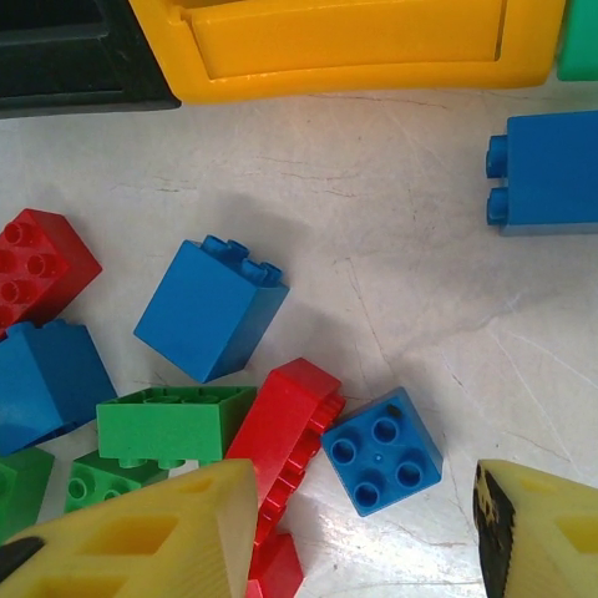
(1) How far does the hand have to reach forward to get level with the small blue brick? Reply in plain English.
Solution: Estimated 2.2 inches.
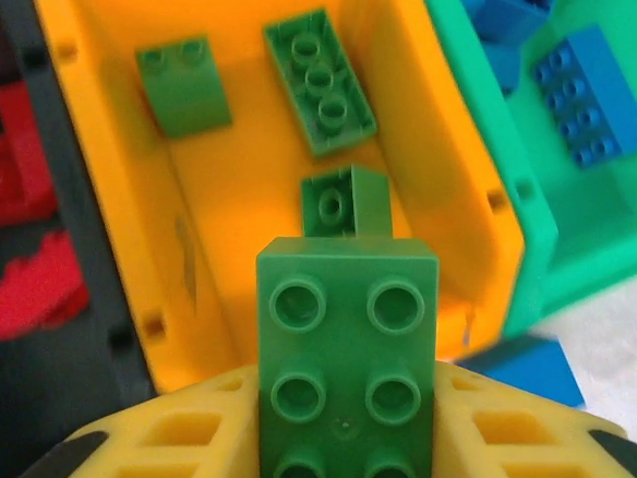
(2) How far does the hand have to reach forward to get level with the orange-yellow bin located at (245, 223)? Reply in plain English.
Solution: Estimated 4.5 inches.
